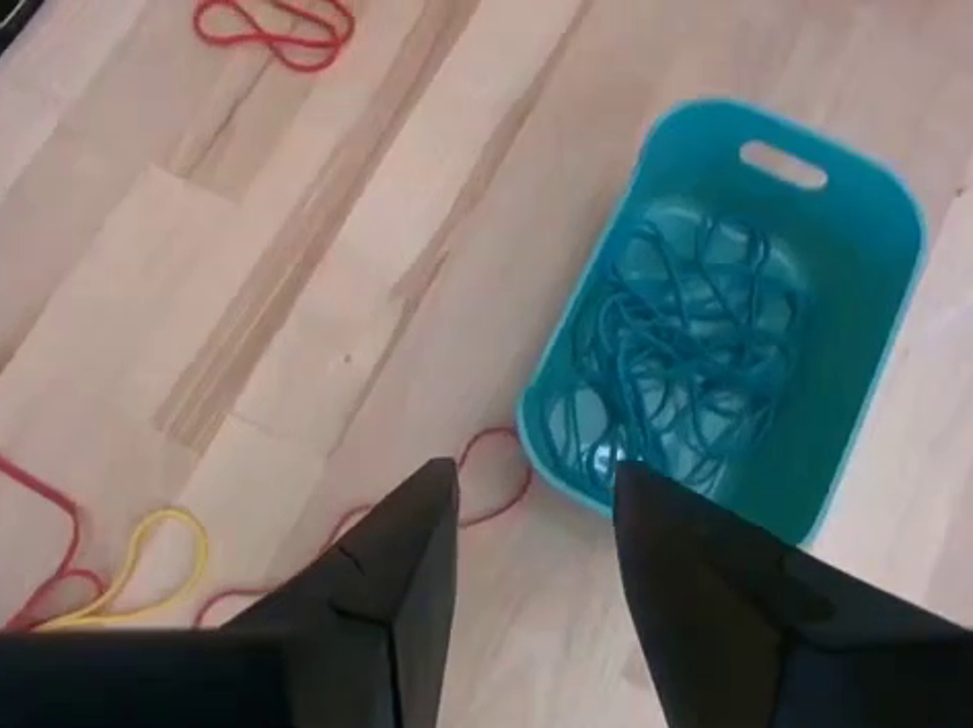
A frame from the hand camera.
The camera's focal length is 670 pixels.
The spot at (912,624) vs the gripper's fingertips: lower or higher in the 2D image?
In the 2D image, the spot at (912,624) appears lower than the gripper's fingertips.
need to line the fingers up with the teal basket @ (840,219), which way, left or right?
Pretty sure it's right.
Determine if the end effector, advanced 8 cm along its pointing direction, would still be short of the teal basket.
yes
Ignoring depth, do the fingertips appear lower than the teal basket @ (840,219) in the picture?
Yes.
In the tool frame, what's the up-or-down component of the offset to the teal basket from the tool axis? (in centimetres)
Target offset 2 cm up.
